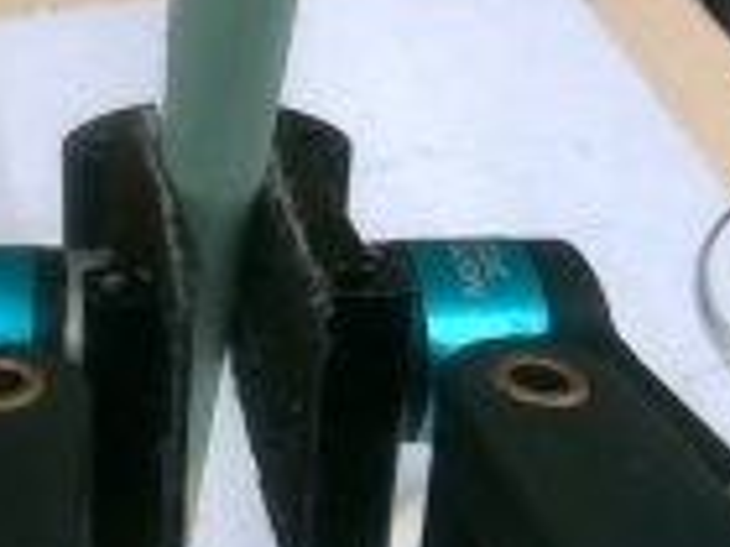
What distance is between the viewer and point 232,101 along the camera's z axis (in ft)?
0.287

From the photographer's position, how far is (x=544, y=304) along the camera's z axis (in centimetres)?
9.0

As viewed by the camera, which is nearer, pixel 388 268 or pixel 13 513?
pixel 13 513

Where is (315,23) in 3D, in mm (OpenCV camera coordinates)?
(-24, -123, 560)

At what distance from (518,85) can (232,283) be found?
1.519 feet

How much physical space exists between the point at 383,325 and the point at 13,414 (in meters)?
0.029

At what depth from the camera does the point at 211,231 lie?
96 mm

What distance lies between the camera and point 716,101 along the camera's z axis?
1.908ft

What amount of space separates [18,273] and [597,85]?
0.497m

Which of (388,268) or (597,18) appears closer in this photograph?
(388,268)

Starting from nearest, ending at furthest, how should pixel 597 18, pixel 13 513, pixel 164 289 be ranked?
pixel 13 513, pixel 164 289, pixel 597 18

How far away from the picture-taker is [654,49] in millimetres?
603

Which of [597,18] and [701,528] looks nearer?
[701,528]

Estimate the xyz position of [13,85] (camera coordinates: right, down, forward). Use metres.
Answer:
(-0.162, -0.087, 0.504)

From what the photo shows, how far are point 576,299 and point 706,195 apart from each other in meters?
0.449

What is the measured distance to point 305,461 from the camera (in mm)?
88

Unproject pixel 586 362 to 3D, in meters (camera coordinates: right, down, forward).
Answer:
(0.014, 0.005, 0.079)

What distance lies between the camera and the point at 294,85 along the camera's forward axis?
0.528 metres

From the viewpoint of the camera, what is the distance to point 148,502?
8.6cm

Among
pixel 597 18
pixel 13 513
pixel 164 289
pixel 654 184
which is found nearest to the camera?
pixel 13 513

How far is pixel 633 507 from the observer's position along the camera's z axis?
67 millimetres

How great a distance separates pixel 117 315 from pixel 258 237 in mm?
20

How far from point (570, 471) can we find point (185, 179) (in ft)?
0.130
